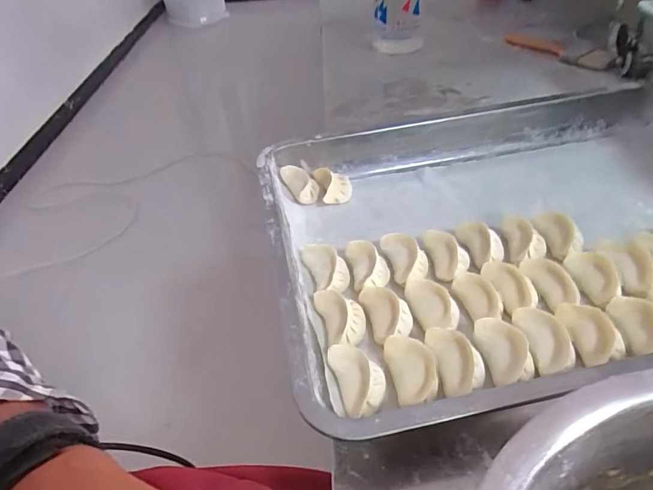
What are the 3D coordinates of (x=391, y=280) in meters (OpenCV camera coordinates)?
(0.056, 0.031, 0.395)

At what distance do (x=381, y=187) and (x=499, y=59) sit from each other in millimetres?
410

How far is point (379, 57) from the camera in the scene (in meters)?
0.887

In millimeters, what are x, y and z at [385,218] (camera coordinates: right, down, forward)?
(59, -27, 459)

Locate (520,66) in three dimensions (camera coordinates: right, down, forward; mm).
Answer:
(315, -290, 741)

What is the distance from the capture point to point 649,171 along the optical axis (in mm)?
477

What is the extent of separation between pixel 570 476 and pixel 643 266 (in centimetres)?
21.6

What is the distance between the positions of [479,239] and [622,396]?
0.200m

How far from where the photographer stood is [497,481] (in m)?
0.194

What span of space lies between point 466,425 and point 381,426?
0.071 m

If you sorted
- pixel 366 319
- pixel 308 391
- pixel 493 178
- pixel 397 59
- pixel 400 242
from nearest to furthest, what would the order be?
pixel 308 391, pixel 366 319, pixel 400 242, pixel 493 178, pixel 397 59

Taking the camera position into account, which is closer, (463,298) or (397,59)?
(463,298)

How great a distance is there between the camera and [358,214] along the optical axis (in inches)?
18.64

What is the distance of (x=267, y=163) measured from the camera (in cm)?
50.0

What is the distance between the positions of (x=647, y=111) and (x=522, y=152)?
0.502 ft

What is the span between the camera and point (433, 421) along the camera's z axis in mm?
258

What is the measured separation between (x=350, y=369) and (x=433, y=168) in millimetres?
293

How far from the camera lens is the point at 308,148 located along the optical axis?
52.0 centimetres

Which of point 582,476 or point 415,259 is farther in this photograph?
point 415,259

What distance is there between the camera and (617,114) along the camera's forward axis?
540 millimetres

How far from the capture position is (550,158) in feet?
1.712

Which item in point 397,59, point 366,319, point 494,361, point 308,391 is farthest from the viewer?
point 397,59

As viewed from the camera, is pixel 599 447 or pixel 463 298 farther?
pixel 463 298
